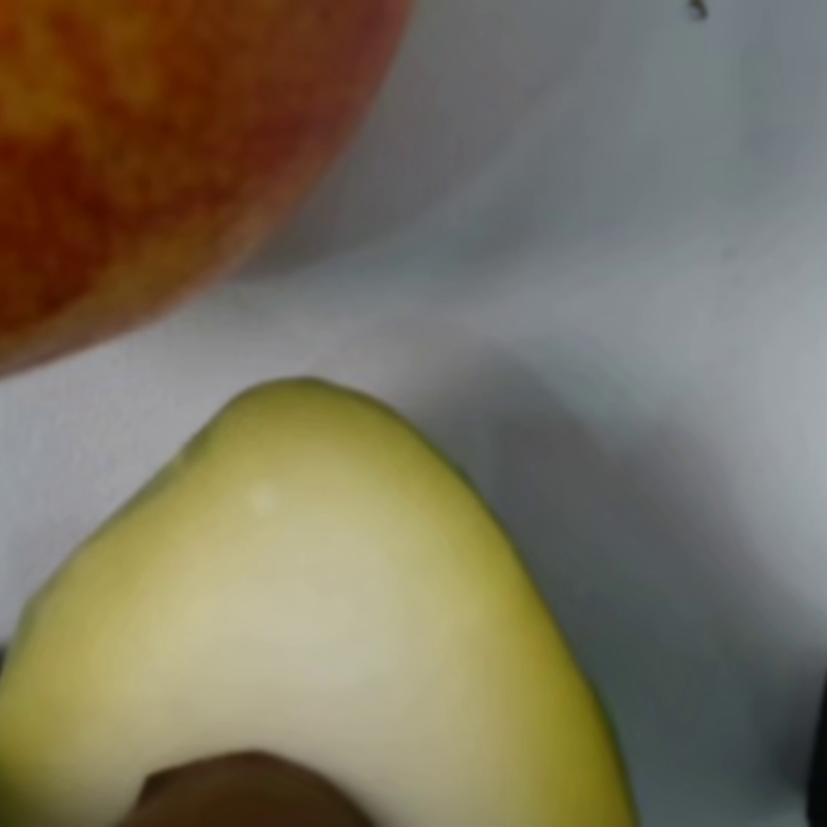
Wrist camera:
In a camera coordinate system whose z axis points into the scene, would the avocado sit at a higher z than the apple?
yes
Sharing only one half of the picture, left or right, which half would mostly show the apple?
left
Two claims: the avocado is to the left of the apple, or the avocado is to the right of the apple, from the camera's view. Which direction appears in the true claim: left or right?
right
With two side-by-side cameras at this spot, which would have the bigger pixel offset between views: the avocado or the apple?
the apple
